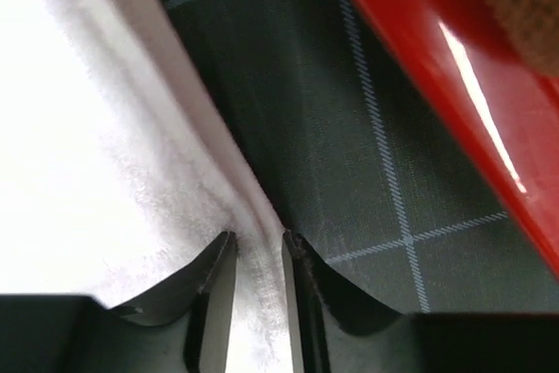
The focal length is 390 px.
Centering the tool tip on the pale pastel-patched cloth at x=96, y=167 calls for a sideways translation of 6.0 centimetres to the left.
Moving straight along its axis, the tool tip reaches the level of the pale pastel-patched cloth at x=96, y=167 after 1.8 centimetres.
